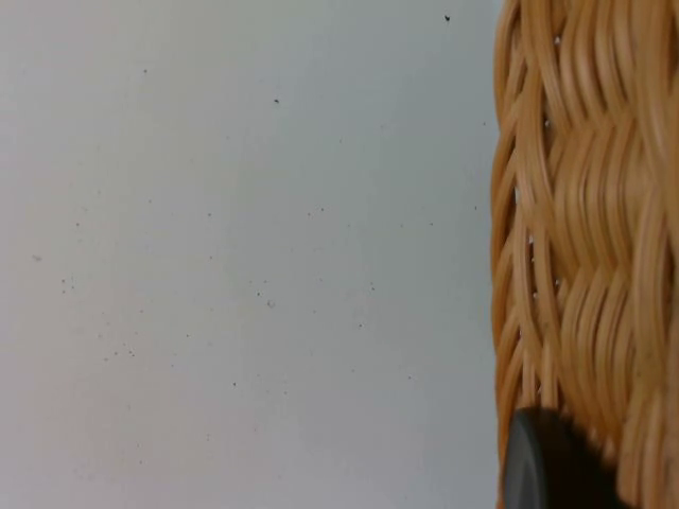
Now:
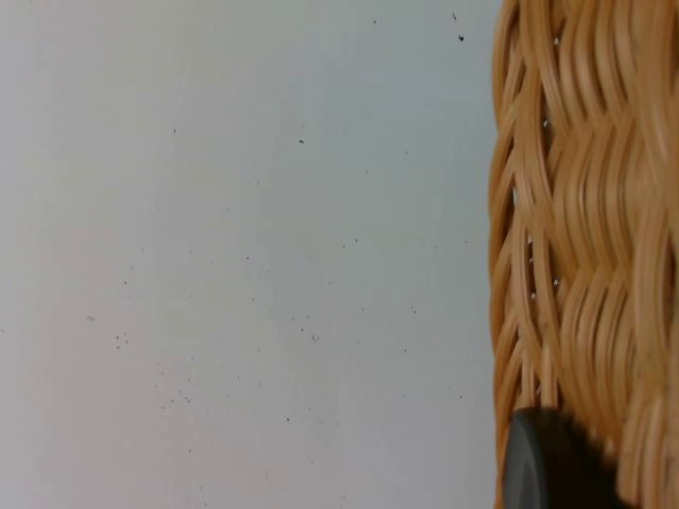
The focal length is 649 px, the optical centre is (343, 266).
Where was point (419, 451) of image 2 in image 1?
[363, 428]
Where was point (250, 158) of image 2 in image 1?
[223, 112]
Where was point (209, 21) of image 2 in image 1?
out of view
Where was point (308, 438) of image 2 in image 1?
[253, 405]
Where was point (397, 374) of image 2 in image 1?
[349, 350]
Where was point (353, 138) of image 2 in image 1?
[331, 105]
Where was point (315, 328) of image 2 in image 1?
[272, 294]
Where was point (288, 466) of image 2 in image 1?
[229, 431]
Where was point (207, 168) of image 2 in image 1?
[176, 116]
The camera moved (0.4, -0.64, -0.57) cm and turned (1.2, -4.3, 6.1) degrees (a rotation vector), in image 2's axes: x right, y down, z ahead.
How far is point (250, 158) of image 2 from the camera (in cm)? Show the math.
In image 1: (223, 112)
Lens distortion: small
Without the rotation = (223, 112) rotated by (-1.2, 4.3, -6.1) degrees = (258, 139)
Shift in y = 139 − 158 = -19 px
Pixels from centre = 139 − 266 = -127 px
Depth = (focal length × move down − pixels from centre × move ahead) ÷ shift = (649 × (-0.64) − (-127) × (-0.57)) ÷ (-19) = (-415.36 − 72.39) ÷ (-19) = -487.75 ÷ (-19) = 25.7 cm
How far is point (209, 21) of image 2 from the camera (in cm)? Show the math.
In image 1: out of view, so can't triangulate
Estimated depth ≈ 26.2 cm
